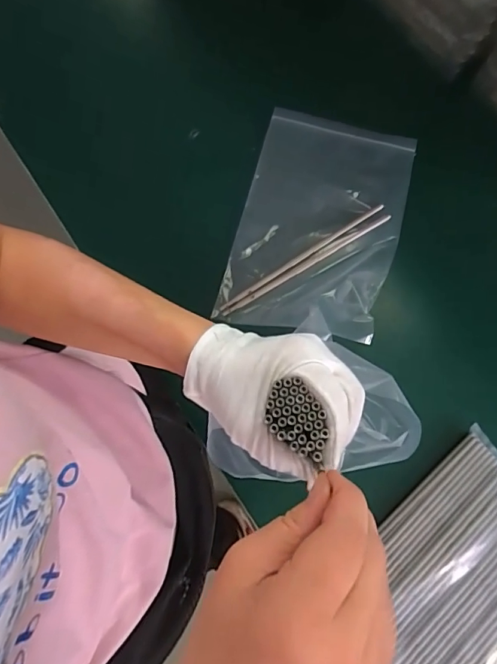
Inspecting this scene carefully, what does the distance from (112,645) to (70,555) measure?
0.112 metres

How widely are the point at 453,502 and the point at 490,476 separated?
0.049 meters

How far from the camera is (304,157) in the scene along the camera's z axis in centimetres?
53.9

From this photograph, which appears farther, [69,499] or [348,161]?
[348,161]

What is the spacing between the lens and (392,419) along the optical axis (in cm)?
32.5

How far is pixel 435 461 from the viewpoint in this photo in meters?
0.485

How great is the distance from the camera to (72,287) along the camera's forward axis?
0.322m

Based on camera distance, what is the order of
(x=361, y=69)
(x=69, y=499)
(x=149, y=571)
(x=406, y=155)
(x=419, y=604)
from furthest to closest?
(x=361, y=69)
(x=406, y=155)
(x=419, y=604)
(x=149, y=571)
(x=69, y=499)

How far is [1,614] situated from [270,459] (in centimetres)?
13.8

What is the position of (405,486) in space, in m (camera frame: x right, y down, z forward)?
(0.182, 0.164, 0.489)

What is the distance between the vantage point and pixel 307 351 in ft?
0.891

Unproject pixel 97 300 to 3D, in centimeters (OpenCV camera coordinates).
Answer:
(-10.1, -2.8, 32.2)

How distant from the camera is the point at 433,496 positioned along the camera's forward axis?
47.2 centimetres

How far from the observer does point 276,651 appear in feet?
0.572

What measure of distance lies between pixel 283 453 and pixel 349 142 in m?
0.432

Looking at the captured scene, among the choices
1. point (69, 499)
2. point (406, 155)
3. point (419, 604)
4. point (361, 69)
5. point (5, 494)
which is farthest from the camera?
point (361, 69)

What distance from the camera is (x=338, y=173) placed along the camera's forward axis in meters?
0.535

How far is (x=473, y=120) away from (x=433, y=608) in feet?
1.949

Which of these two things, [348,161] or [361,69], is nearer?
[348,161]

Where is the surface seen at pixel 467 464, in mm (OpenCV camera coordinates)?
(248, 140, 469)

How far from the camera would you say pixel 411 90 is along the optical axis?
576mm

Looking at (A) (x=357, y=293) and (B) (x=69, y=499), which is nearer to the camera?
(B) (x=69, y=499)

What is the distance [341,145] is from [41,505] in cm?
49.4
